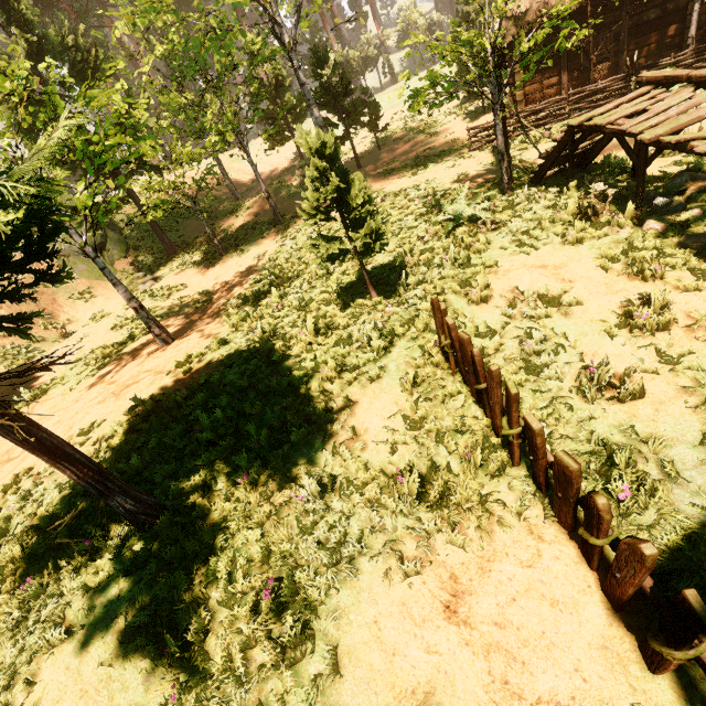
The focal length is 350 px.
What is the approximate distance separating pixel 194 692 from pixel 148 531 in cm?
204

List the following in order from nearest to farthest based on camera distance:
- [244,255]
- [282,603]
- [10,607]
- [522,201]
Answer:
[282,603] < [10,607] < [522,201] < [244,255]

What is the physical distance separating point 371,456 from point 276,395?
2.12 metres

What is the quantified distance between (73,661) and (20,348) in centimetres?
1607

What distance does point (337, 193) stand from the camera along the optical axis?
7004 mm

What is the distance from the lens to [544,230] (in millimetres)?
7430

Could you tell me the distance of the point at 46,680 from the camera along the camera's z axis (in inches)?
151

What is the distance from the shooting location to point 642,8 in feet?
40.0

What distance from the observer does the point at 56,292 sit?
1930cm

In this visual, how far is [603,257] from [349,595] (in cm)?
676

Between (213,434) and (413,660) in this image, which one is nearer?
(413,660)

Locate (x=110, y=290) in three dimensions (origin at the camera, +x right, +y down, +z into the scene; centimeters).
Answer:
(-1403, -361, 2045)

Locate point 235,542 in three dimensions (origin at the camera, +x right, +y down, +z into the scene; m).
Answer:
(-1.46, 2.35, 4.38)

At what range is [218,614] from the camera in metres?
3.91

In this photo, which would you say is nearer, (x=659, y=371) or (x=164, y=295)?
(x=659, y=371)

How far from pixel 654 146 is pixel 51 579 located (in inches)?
436

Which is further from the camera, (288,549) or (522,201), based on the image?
(522,201)

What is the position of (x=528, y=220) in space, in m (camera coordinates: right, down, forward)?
(4.00, -3.02, 8.02)

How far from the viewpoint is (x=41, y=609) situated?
14.4ft

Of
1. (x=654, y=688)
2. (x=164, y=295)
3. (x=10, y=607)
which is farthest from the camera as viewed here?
(x=164, y=295)

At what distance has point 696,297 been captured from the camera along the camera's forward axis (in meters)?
5.27

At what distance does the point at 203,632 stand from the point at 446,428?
3.79m

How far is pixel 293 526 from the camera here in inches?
178
